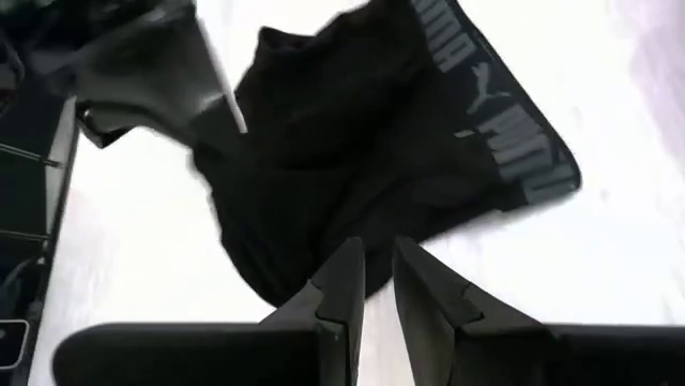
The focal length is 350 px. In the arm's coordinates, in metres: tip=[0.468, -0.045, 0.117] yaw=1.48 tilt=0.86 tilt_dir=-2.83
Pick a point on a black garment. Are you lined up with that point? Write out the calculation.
Black garment: pixel (364, 183)
Spot straight below the gripper: (441, 296)
Gap right in the image ≈ -0.040 m
Gap up in the image ≈ 0.074 m
Image right, in the arm's axes = (cos(yaw), sin(yaw)) = (cos(1.48), sin(1.48)) = (0.091, 0.996)
Image up, in the arm's axes = (-sin(yaw), cos(yaw)) = (-0.996, 0.091)
Move = gap right × image right + gap up × image up = -0.040 × (0.091, 0.996) + 0.074 × (-0.996, 0.091) = (-0.077, -0.033) m
Target = tip + move = (0.468, -0.045) + (-0.077, -0.033) = (0.391, -0.078) m
Length of the move = √((-0.077)² + (-0.033)²) = 0.084 m
Lined up (within 0.02 m)? 0.084 ≥ 0.02, so no
